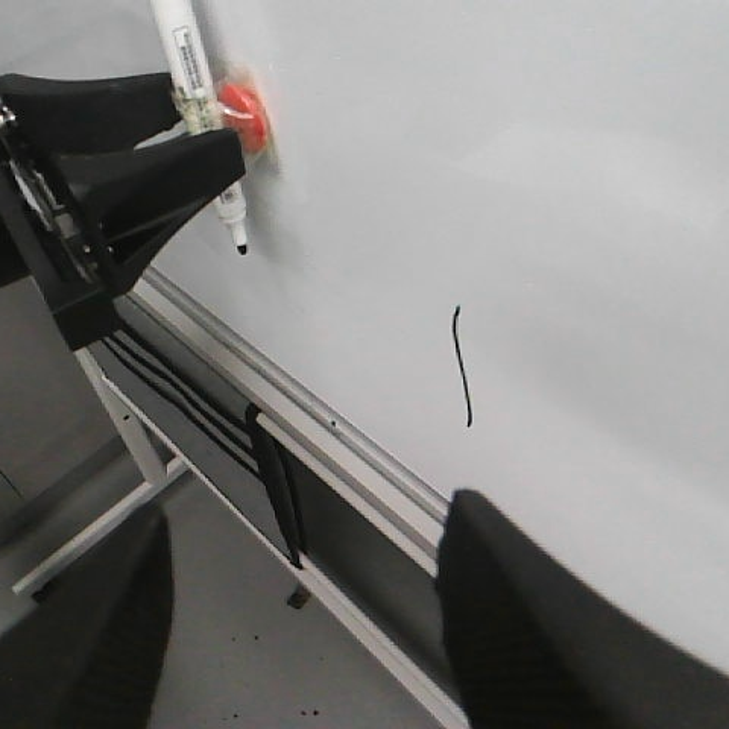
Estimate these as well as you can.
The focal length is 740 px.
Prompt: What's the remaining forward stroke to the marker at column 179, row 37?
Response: 0.198 m

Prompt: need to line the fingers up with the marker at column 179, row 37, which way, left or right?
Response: left

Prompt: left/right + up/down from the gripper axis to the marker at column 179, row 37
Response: left by 0.045 m, up by 0.081 m

